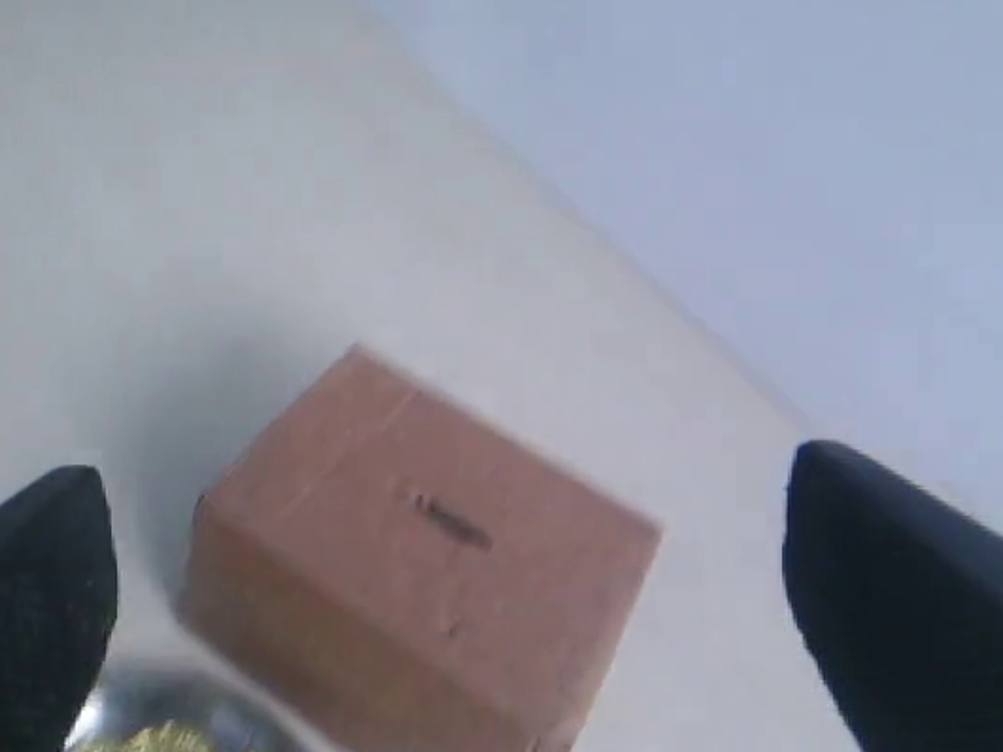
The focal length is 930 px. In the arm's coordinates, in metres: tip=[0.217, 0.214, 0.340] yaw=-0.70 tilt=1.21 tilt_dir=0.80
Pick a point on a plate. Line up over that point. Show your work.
Plate: at (142, 707)
Spot straight below the gripper: below the picture
Offset right in the picture ≈ -0.065 m
Offset up in the picture ≈ 0.132 m
Picture right, in the arm's axes = (cos(yaw), sin(yaw)) = (cos(-0.70), sin(-0.70)) = (0.765, -0.644)
Picture up, in the arm's axes = (-sin(yaw), cos(yaw)) = (0.644, 0.765)
Move = offset right × picture right + offset up × picture up = -0.065 × (0.765, -0.644) + 0.132 × (0.644, 0.765) = (0.035, 0.143) m
New position = tip + move = (0.217, 0.214) + (0.035, 0.143) = (0.252, 0.357) m
Length of the move = √(0.035² + 0.143²) = 0.147 m
Lined up before moving (within 0.02 m)? 0.147 ≥ 0.02, so no
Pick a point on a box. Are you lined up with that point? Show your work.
Box: at (397, 603)
Spot straight below the gripper: below the picture
Offset right in the picture ≈ 0.043 m
Offset up in the picture ≈ 0.145 m
Picture right, in the arm's axes = (cos(yaw), sin(yaw)) = (cos(-0.70), sin(-0.70)) = (0.765, -0.644)
Picture up, in the arm's axes = (-sin(yaw), cos(yaw)) = (0.644, 0.765)
Move = offset right × picture right + offset up × picture up = 0.043 × (0.765, -0.644) + 0.145 × (0.644, 0.765) = (0.126, 0.083) m
New position = tip + move = (0.217, 0.214) + (0.126, 0.083) = (0.343, 0.297) m
Length of the move = √(0.126² + 0.083²) = 0.151 m
Lined up (within 0.02 m)? 0.151 ≥ 0.02, so no
